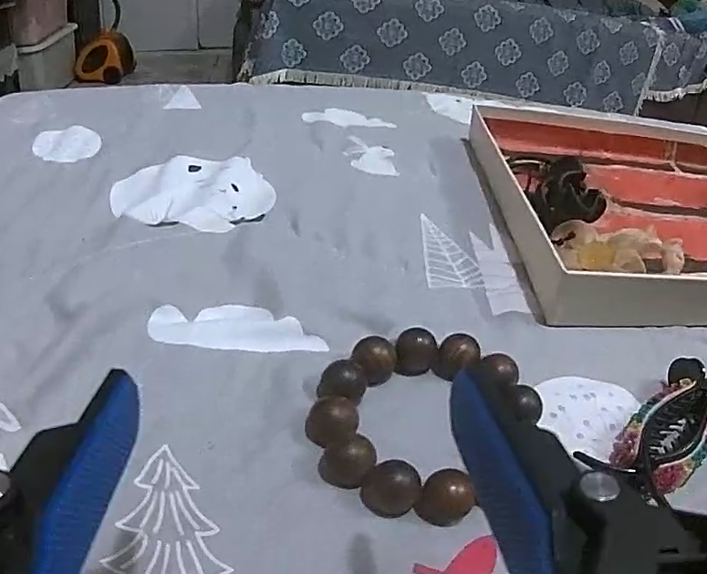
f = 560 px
How far away does the grey bedsheet located at (72, 209) sit from the point where this was shot, in inches?
12.6 inches.
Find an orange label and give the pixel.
I can't answer that: there isn't an orange label in the photo.
